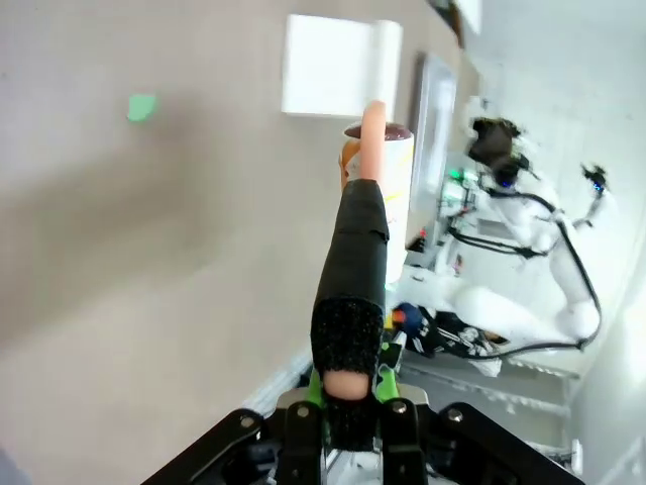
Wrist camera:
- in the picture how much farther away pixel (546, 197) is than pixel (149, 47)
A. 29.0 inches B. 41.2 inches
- A.
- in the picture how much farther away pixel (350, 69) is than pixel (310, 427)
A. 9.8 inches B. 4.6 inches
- A.
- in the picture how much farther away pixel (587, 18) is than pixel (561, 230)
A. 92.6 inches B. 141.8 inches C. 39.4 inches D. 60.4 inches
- D.
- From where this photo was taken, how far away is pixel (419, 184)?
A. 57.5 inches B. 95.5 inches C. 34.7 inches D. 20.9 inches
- C.
